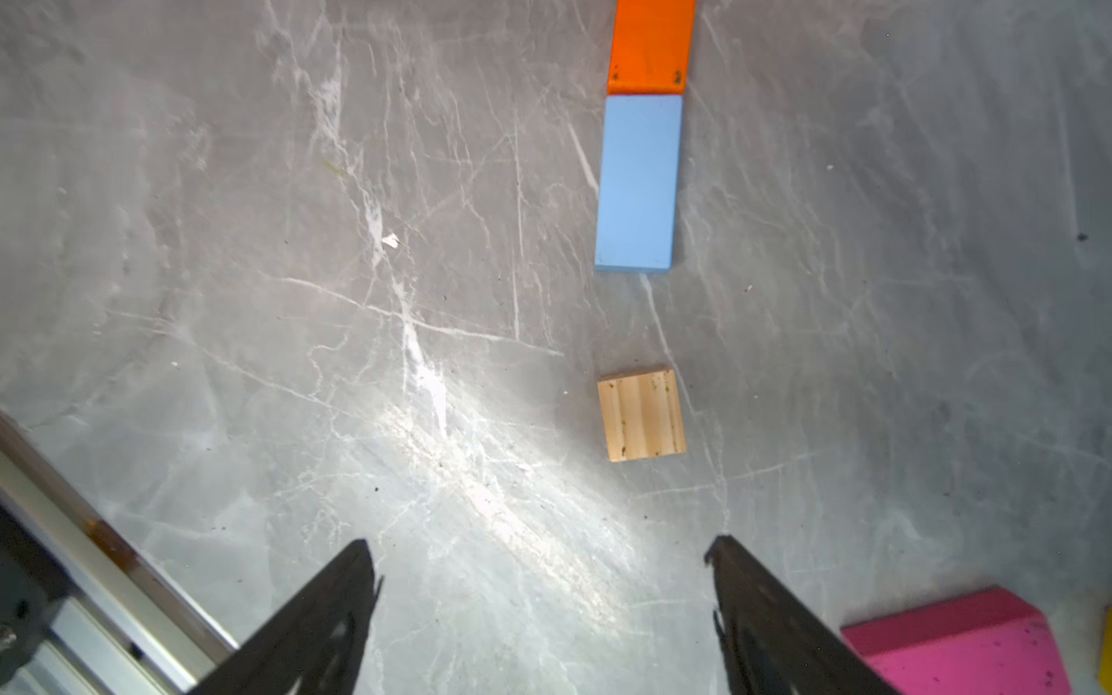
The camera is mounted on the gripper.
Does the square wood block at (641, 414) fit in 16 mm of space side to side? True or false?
false
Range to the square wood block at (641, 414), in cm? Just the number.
14.9
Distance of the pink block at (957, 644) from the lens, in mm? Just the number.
139
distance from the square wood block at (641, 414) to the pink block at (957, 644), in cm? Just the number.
13.4
